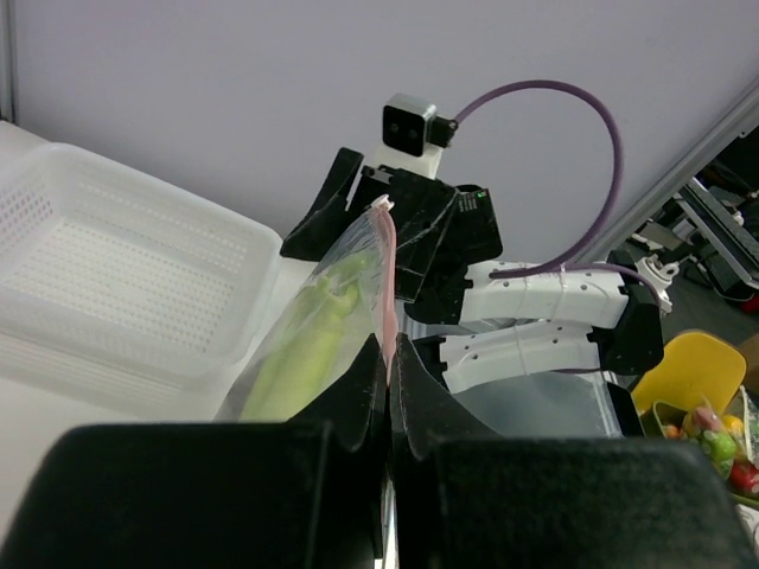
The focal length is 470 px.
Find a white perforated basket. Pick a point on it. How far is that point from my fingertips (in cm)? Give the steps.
Where the fingertips would meet: at (388, 345), depth: about 14.9 cm
White perforated basket: at (131, 273), depth: about 66.9 cm
Ahead = object depth - fingertip depth = 66.9 - 14.9 = 52.0 cm
Right of the fingertips: about -37.1 cm
Down from the fingertips: about -3.7 cm
Total distance = sqrt(ahead^2 + right^2 + down^2) = sqrt(52.0^2 + (-37.1)^2 + (-3.7)^2) = 64.0 cm
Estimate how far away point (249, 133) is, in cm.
77.3
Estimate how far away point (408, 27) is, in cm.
65.1
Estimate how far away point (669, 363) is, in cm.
150.8
